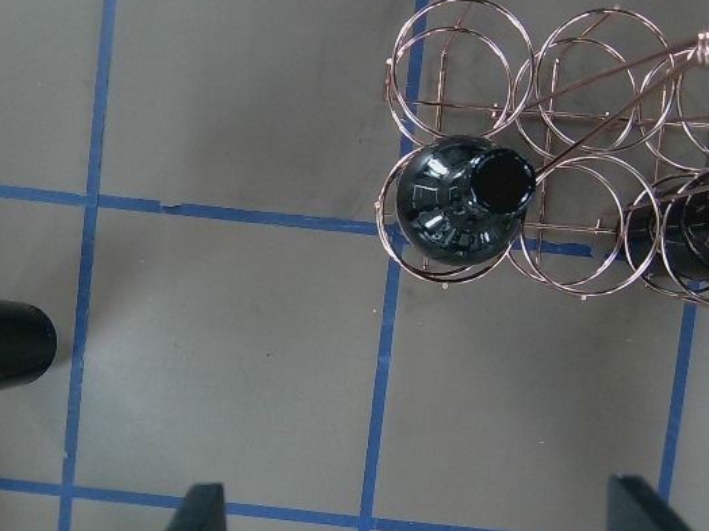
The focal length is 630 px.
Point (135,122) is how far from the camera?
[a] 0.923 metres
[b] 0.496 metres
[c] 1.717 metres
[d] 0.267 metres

[b] 0.496 metres

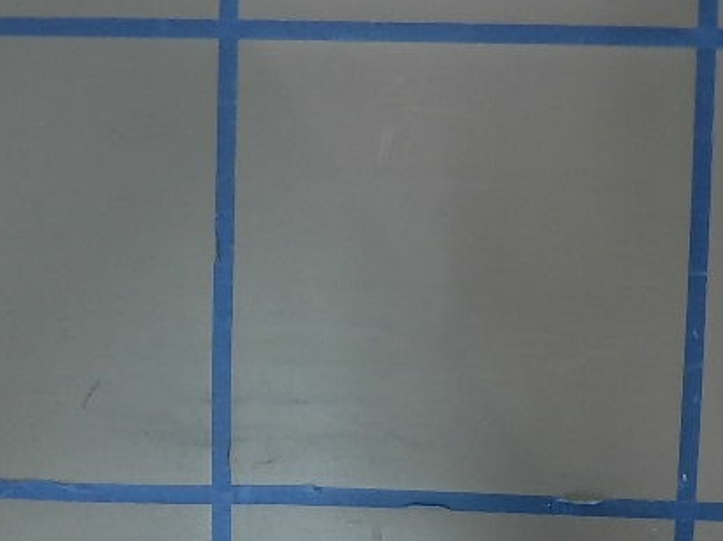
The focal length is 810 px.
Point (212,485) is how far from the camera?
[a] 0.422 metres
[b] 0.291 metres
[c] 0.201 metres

[a] 0.422 metres

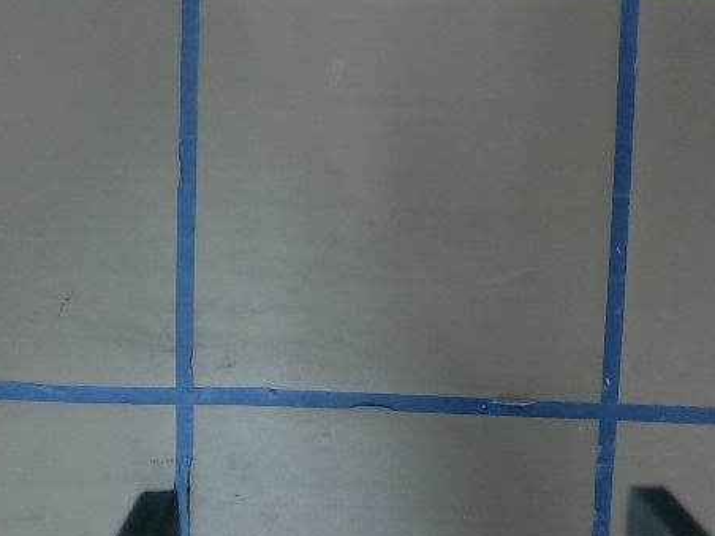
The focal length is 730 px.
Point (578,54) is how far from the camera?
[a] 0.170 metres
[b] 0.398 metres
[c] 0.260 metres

[b] 0.398 metres

